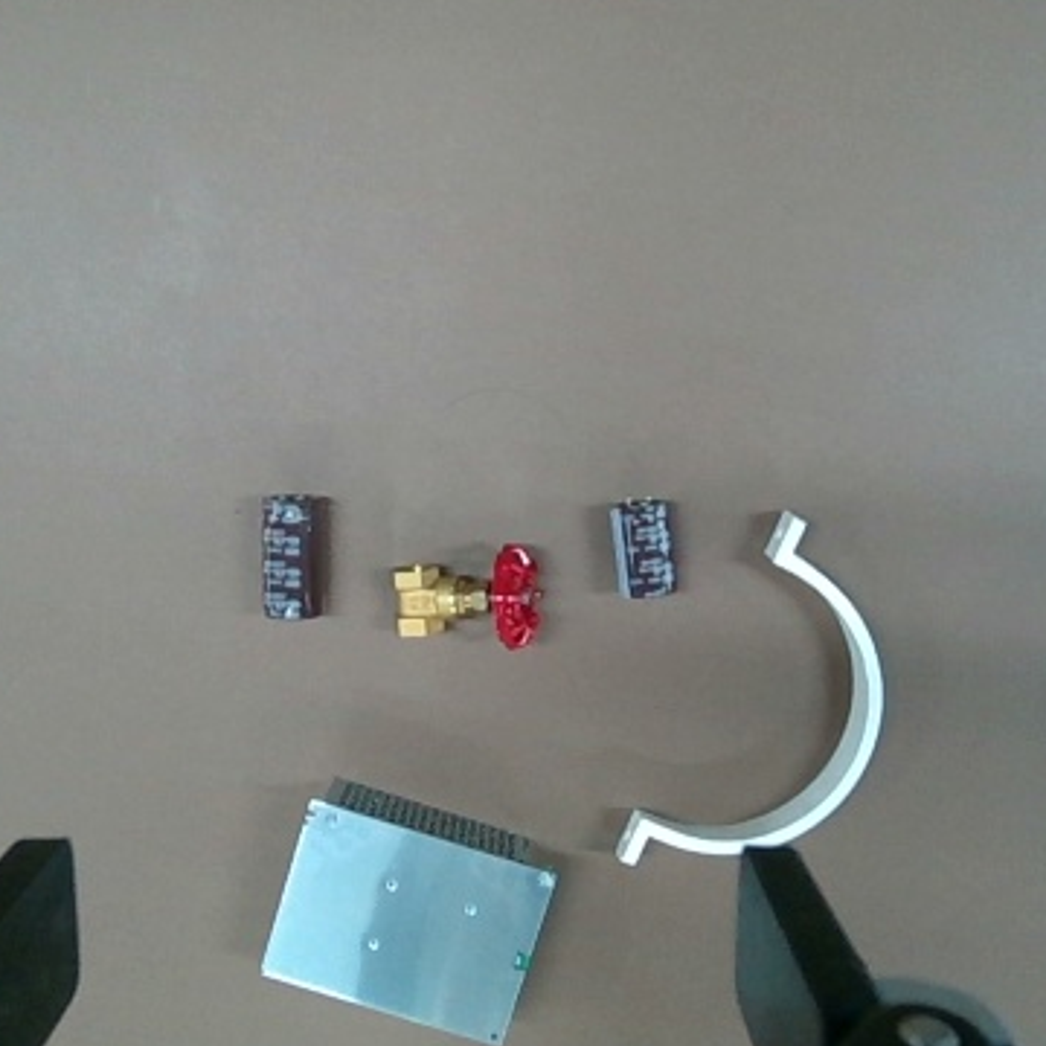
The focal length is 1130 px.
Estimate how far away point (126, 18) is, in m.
0.573
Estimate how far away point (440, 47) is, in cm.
57.0
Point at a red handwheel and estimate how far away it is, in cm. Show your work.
Location: (515, 591)
Endpoints: (515, 544), (515, 649)
Apparent size = 649 − 544 = 105 px
True size ≈ 5.1 cm
Depth = focal length × true size ÷ apparent size = 1130 × 5.1 ÷ 105 = 54.9 cm
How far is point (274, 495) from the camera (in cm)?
59.2
